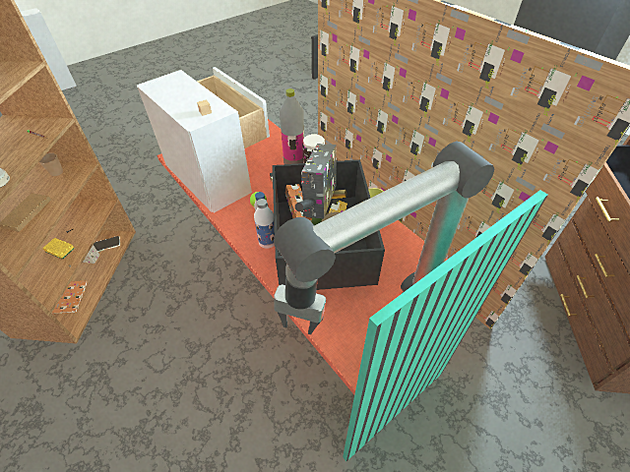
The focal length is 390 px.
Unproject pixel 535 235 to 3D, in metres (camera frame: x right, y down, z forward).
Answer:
(0.771, -0.002, 1.374)

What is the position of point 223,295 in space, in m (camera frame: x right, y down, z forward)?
(-0.450, 0.294, 1.939)

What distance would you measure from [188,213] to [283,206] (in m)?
1.088

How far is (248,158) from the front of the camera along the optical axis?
1.619m

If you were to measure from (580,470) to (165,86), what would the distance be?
201.5 centimetres

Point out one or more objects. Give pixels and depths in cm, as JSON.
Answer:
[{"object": "bottle", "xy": [291, 129], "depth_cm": 143.5}, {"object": "box", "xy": [319, 179], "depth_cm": 108.9}]

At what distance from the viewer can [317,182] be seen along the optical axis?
1.096 metres

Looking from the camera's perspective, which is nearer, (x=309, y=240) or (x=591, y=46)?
(x=309, y=240)

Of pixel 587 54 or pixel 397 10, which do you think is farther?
pixel 397 10

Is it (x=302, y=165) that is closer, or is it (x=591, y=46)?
(x=302, y=165)

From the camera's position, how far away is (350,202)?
56.68 inches

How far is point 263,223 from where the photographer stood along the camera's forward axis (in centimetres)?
121.1

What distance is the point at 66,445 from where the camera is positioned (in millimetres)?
1498

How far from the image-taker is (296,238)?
2.101 ft

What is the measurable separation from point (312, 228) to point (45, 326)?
157.6 centimetres

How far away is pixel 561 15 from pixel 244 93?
1.305 m

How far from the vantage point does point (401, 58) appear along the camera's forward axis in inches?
58.12

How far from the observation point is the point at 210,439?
1510 millimetres
